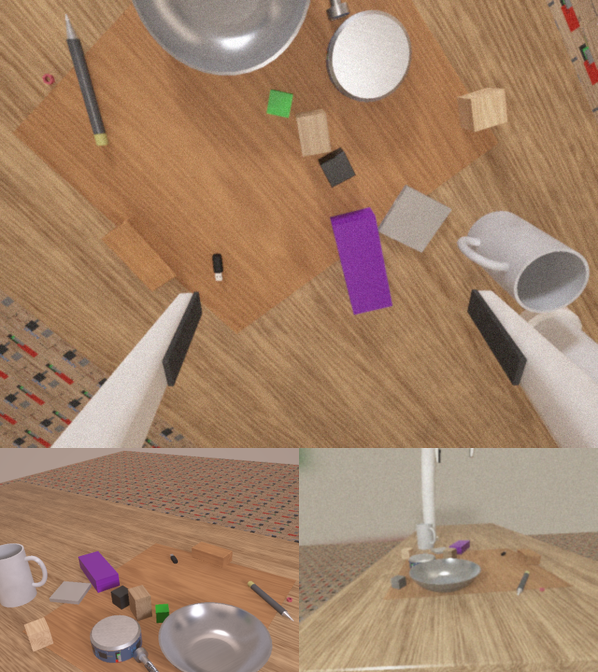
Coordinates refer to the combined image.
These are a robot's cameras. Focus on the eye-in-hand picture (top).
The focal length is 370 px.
You're looking through the wrist camera. How would you move to aim straight at the can? Reply in plain English. 5.2 centimetres to the right and 8.5 centimetres up, roughly.
The can: how far in front of the fingers, along the direction the hand points? Reply in plain English. The can is 28.5 centimetres ahead.
What's the remaining forward stroke to the plug? Reply in plain English. About 28.6 centimetres along the axis.
